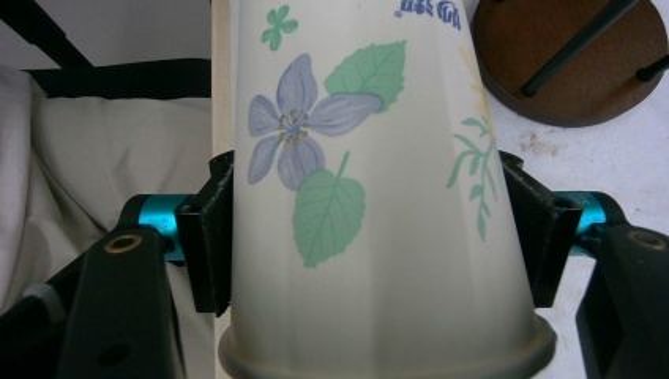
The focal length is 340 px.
The camera sees the cup seen at (371,196) at a depth of 6.6 centimetres.
The camera sees the point at (289,297) at a depth of 6.4 centimetres.
The camera sees the disc seen at (589,86) at a depth of 18.8 centimetres.
The camera sees the point at (459,172) at a depth of 7.0 centimetres.
The camera sees the point at (182,245) at a depth of 7.0 centimetres.
The camera sees the point at (418,340) at a depth of 5.9 centimetres.
In camera coordinates, the point at (29,131) has a depth of 31.7 centimetres.
